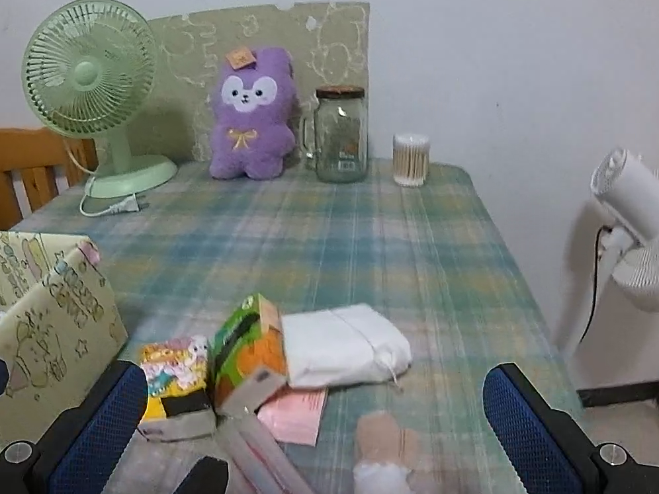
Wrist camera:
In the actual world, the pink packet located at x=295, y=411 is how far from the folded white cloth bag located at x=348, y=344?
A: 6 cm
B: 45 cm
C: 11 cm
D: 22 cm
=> A
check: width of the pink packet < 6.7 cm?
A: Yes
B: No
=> A
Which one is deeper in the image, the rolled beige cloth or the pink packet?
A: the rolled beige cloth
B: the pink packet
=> B
